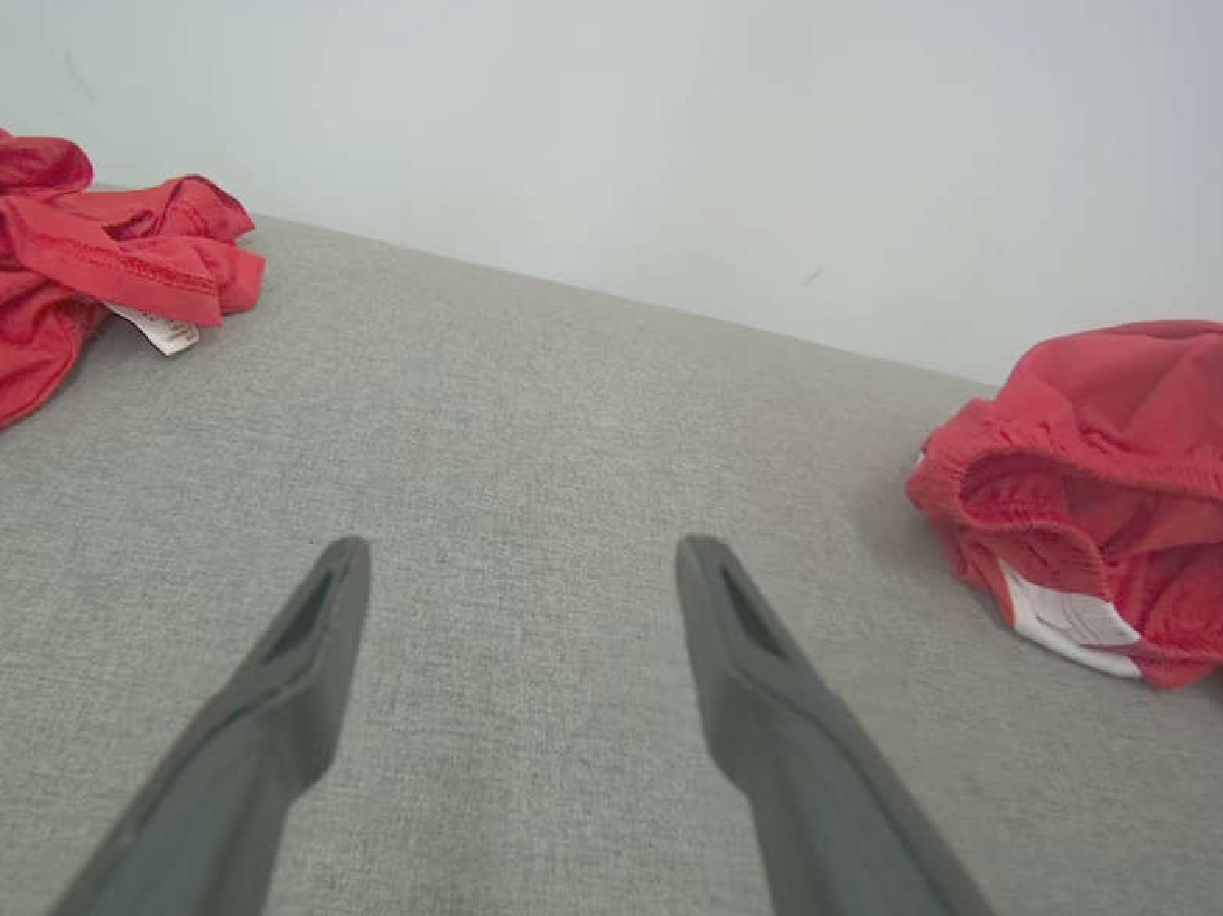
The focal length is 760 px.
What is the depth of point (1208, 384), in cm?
25.4
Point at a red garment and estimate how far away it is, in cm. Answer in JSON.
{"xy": [1166, 412], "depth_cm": 26.0}
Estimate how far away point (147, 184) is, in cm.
58.0
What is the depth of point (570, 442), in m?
0.301
